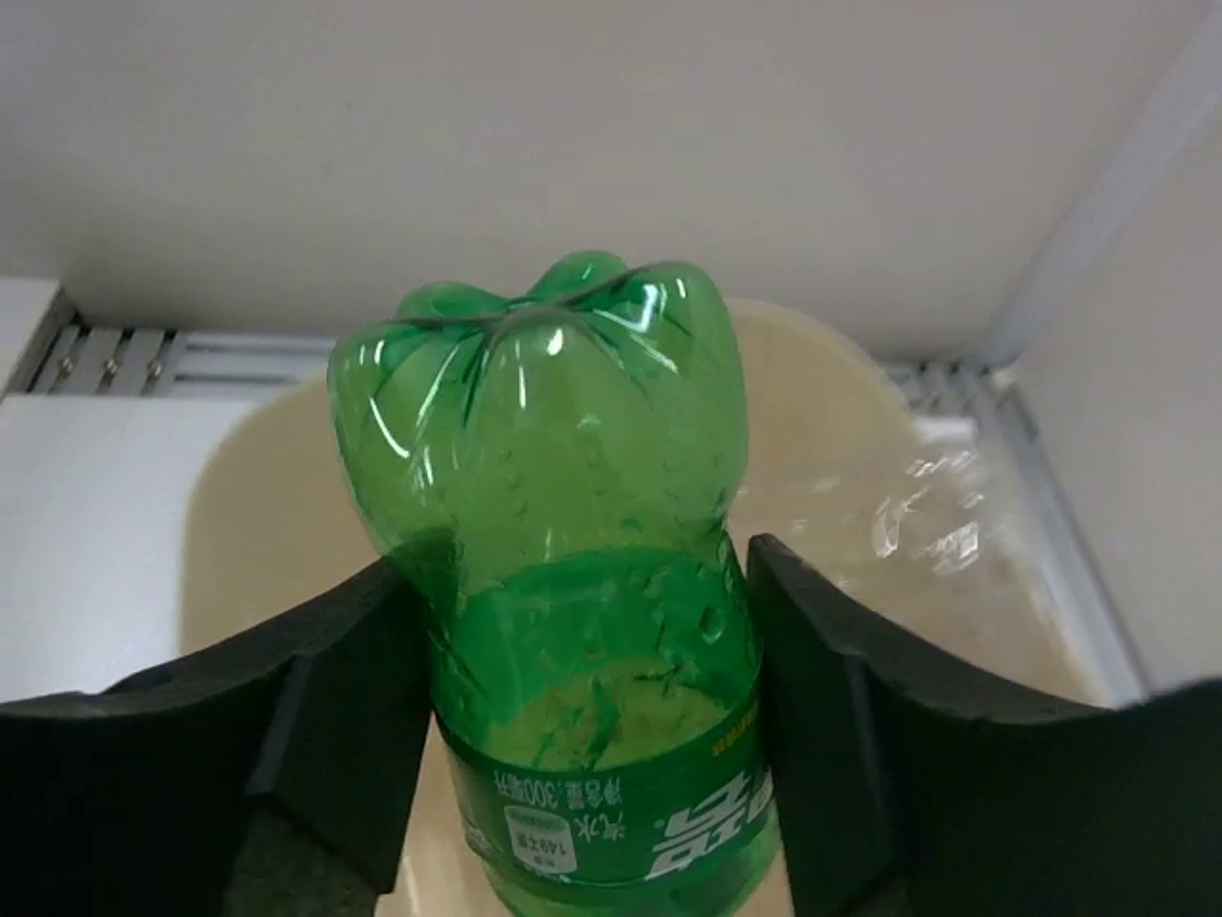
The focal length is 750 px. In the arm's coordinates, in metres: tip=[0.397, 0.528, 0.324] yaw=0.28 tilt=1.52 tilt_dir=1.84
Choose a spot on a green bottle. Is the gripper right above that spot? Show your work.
Green bottle: at (556, 478)
Spot straight below the gripper: (598, 549)
Offset right in the image ≈ -0.011 m
Offset up in the image ≈ -0.012 m (as if seen from straight overhead; perspective puts the point's pixel above the landing spot)
Image right, in the arm's axes = (cos(yaw), sin(yaw)) = (cos(0.28), sin(0.28)) = (0.961, 0.276)
Image up, in the arm's axes = (-sin(yaw), cos(yaw)) = (-0.276, 0.961)
Move = offset right × image right + offset up × image up = -0.011 × (0.961, 0.276) + (-0.012) × (-0.276, 0.961) = (-0.007, -0.015) m
New position = tip + move = (0.397, 0.528) + (-0.007, -0.015) = (0.390, 0.513) m
Length of the move = √((-0.007)² + (-0.015)²) = 0.017 m
Lined up (within 0.02 m)? 0.017 < 0.02, so yes
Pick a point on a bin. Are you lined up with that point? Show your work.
Bin: at (222, 507)
Spot straight below the gripper: (598, 549)
Offset right in the image ≈ -0.093 m
Offset up in the image ≈ 0.029 m
Image right, in the arm's axes = (cos(yaw), sin(yaw)) = (cos(0.28), sin(0.28)) = (0.961, 0.276)
Image up, in the arm's axes = (-sin(yaw), cos(yaw)) = (-0.276, 0.961)
Move = offset right × image right + offset up × image up = -0.093 × (0.961, 0.276) + 0.029 × (-0.276, 0.961) = (-0.097, 0.002) m
New position = tip + move = (0.397, 0.528) + (-0.097, 0.002) = (0.300, 0.530) m
Length of the move = √((-0.097)² + 0.002²) = 0.097 m
Lined up (within 0.02 m)? 0.097 ≥ 0.02, so no
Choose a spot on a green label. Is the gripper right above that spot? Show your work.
Green label: at (621, 841)
Spot straight below the gripper: (598, 549)
Offset right in the image ≈ 0.004 m
Offset up in the image ≈ -0.053 m
Image right, in the arm's axes = (cos(yaw), sin(yaw)) = (cos(0.28), sin(0.28)) = (0.961, 0.276)
Image up, in the arm's axes = (-sin(yaw), cos(yaw)) = (-0.276, 0.961)
Move = offset right × image right + offset up × image up = 0.004 × (0.961, 0.276) + (-0.053) × (-0.276, 0.961) = (0.018, -0.050) m
New position = tip + move = (0.397, 0.528) + (0.018, -0.050) = (0.415, 0.478) m
Length of the move = √(0.018² + (-0.050)²) = 0.053 m
Lined up (within 0.02 m)? 0.053 ≥ 0.02, so no
